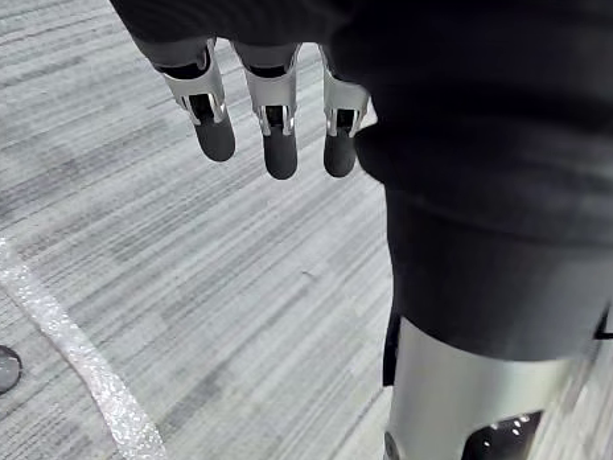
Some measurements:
Of the spot at pixel (32, 346) and the spot at pixel (370, 336), the one with the larger depth is the spot at pixel (370, 336).
The spot at pixel (324, 247) lies at roughly 30.7 in from the camera.
The depth of the spot at pixel (356, 249) exceeds that of the spot at pixel (114, 418) by 9.7 in.
Seen from the camera, the spot at pixel (222, 414) lies at a depth of 25.1 in.
Looking through the camera, the spot at pixel (16, 130) is about 23.0 in away.
As the crow flies, the spot at pixel (324, 247) to the spot at pixel (32, 346) is 17.9 in.
